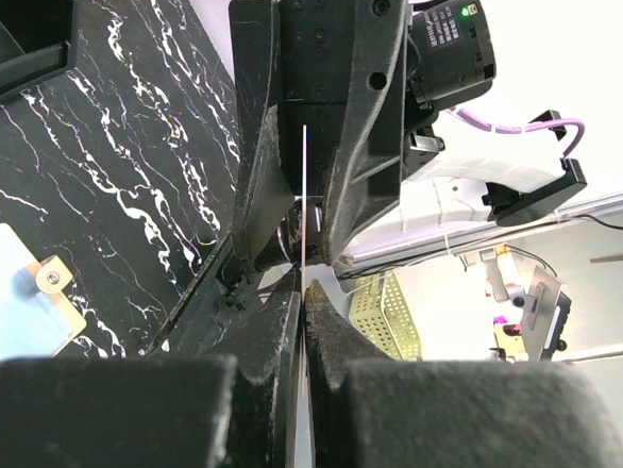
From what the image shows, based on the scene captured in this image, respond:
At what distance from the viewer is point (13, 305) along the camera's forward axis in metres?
0.30

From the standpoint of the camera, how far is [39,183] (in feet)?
1.15

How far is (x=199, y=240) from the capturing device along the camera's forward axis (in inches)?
20.65

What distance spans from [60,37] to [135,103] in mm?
132

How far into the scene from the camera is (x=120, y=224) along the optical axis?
0.42m

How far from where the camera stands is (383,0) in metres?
0.18

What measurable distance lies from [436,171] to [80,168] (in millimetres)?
335

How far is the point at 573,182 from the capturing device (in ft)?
1.40

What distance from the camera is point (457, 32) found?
0.25 m

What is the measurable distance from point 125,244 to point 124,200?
0.157 ft

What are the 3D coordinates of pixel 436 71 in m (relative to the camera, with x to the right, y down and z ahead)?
(0.078, -0.101, 0.258)

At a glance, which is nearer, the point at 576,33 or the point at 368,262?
the point at 576,33

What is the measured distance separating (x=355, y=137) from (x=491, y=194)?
0.39 metres

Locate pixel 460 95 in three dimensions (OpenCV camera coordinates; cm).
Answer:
(10.2, -9.5, 28.3)

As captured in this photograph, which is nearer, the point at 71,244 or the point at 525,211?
the point at 71,244

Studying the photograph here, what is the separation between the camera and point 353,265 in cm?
93.5

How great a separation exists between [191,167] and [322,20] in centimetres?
39.3

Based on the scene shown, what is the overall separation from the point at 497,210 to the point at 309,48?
1.242 feet

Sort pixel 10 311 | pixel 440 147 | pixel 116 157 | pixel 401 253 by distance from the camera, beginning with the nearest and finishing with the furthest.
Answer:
pixel 10 311
pixel 440 147
pixel 116 157
pixel 401 253

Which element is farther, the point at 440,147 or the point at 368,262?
the point at 368,262

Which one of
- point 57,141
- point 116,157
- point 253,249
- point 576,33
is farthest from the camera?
point 576,33

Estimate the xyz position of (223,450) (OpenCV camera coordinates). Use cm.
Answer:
(-0.8, 1.9, 3.6)

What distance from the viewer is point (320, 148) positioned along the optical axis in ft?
0.72
